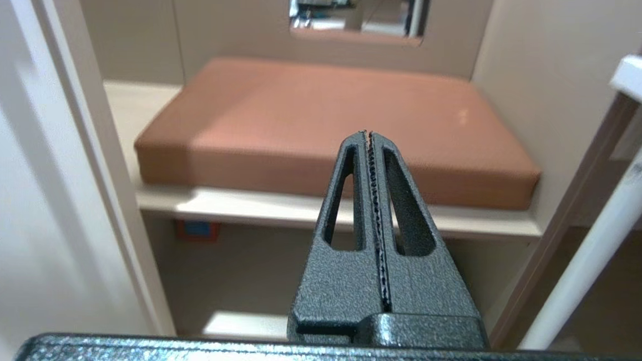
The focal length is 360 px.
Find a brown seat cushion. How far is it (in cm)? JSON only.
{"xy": [248, 132], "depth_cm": 61.6}
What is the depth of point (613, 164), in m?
0.518
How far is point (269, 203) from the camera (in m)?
0.608
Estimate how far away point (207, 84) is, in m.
0.779
